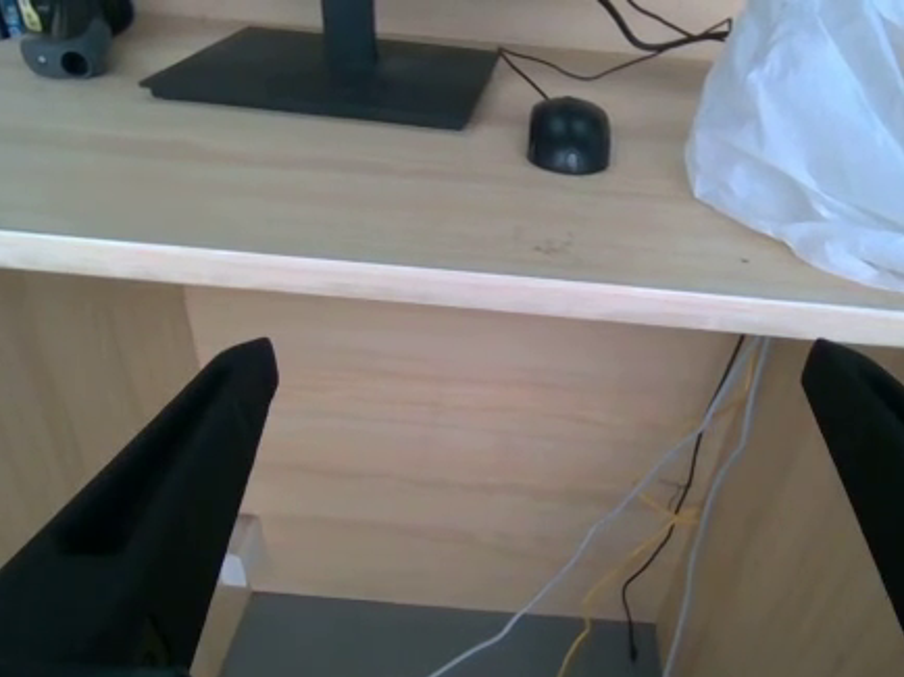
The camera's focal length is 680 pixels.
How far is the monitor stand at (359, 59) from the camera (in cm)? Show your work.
True span ≈ 21.6 cm
Edges: (213, 44), (491, 73)
Span in pixels = sqrt((491 - 213)^2 + (73 - 44)^2) = 280 px
Distance from the camera = focal length * true span / span in pixels = 680 * 21.6 / 280 = 52.5 cm
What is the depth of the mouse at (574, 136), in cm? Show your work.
True span ≈ 4.6 cm
Edges: (530, 136), (609, 136)
Span in pixels = 609 - 530 = 79 px
Distance from the camera = focal length * true span / span in pixels = 680 * 4.6 / 79 = 39.6 cm
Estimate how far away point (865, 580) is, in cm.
59.0
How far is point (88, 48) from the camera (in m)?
0.473
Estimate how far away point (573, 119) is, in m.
0.395
